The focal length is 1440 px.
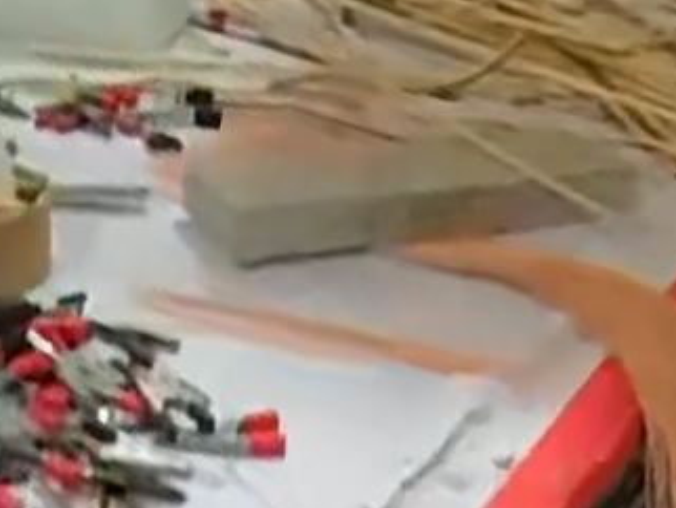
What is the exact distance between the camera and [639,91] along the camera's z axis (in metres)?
0.852

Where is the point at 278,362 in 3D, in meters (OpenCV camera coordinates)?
(-0.025, 0.044, 0.590)

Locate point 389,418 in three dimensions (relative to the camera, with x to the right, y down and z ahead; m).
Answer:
(0.019, 0.062, 0.549)

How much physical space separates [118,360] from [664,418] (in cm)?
21.8

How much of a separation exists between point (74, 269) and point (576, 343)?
22.2 cm

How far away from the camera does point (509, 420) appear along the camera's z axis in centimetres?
55.0

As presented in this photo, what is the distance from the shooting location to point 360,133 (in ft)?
2.632

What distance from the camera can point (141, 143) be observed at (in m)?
0.776

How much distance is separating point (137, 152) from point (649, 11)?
442 mm

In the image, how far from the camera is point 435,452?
52.7cm

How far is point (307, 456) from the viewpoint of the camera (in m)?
0.519

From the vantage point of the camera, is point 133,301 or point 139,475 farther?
point 133,301

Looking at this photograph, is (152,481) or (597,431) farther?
(597,431)

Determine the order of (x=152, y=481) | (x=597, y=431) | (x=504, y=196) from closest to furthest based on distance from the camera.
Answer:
(x=152, y=481), (x=597, y=431), (x=504, y=196)

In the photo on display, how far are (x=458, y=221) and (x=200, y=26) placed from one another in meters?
0.342

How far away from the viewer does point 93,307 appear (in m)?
0.604

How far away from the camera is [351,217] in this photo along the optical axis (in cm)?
66.6

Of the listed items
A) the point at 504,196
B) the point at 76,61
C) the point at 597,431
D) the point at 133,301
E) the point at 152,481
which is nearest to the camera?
the point at 152,481

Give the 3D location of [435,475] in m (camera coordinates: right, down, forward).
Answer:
(0.034, 0.078, 0.516)

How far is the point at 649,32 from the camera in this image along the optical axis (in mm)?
987

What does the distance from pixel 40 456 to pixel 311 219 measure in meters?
0.204

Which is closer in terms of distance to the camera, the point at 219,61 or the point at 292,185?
the point at 292,185

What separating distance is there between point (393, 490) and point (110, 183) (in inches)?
11.11
